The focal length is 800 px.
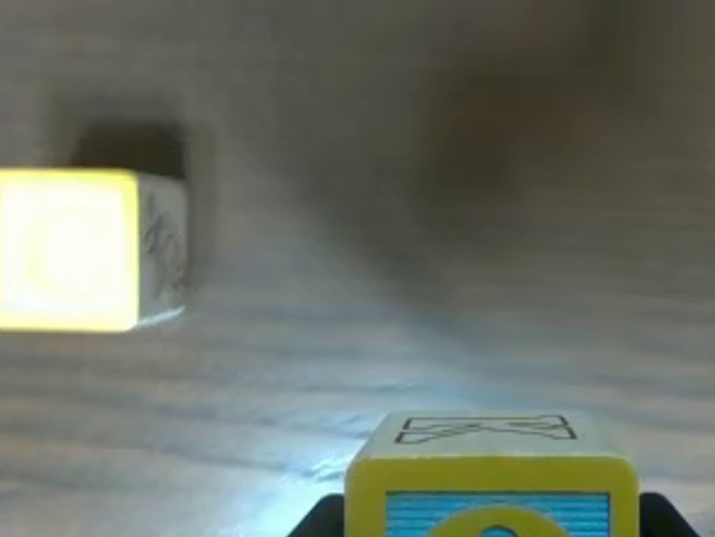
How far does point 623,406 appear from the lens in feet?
0.585

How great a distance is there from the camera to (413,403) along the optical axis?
18.4cm

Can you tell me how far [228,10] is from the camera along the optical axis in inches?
7.25

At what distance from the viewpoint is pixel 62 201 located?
0.522ft

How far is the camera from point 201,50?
0.608ft

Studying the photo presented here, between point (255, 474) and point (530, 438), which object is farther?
point (255, 474)

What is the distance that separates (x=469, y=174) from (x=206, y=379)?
0.251 ft

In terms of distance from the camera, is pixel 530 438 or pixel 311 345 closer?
pixel 530 438

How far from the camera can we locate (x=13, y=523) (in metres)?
0.196

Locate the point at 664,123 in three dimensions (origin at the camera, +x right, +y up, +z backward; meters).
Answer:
(0.071, 0.033, -0.174)

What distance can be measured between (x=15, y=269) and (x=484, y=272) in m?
0.095

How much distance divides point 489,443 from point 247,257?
0.372 ft

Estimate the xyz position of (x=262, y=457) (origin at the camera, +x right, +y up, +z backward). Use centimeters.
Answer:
(-2.1, -4.4, -18.9)

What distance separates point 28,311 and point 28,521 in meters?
0.062

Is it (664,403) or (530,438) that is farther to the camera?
(664,403)

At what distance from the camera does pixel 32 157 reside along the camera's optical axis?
0.191 m

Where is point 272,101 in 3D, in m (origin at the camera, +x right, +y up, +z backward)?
(-0.019, 0.038, -0.184)

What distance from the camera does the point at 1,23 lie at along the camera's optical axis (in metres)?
0.190

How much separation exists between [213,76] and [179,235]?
0.120 ft

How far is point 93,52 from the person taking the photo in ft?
0.617
